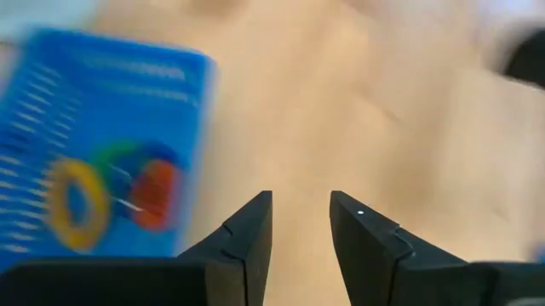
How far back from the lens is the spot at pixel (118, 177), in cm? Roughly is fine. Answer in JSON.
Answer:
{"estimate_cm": 20}
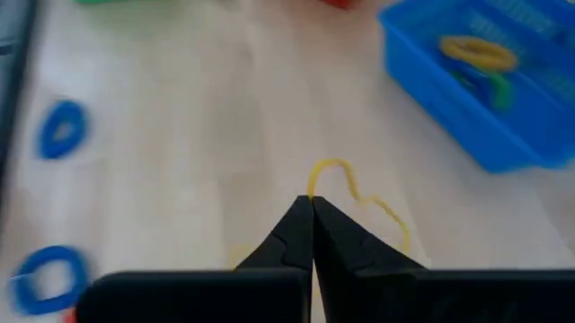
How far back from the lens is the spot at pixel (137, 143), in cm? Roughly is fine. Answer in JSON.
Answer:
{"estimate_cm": 26}
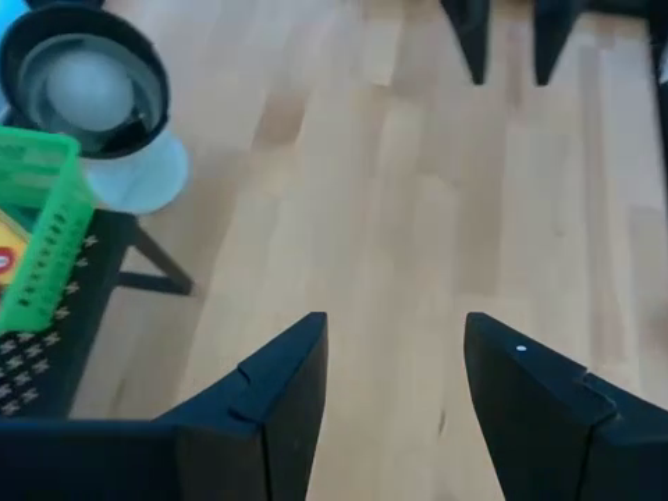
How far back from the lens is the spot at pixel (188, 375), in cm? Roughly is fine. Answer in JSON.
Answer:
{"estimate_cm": 41}
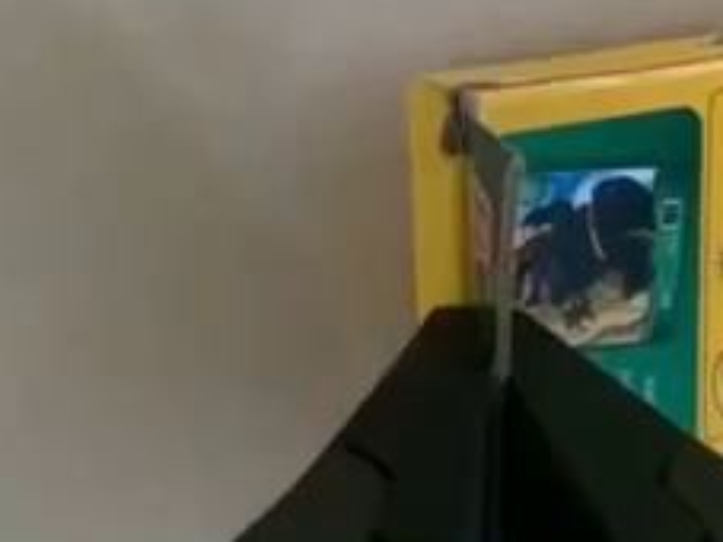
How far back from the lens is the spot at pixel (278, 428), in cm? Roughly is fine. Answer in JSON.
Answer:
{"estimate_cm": 13}
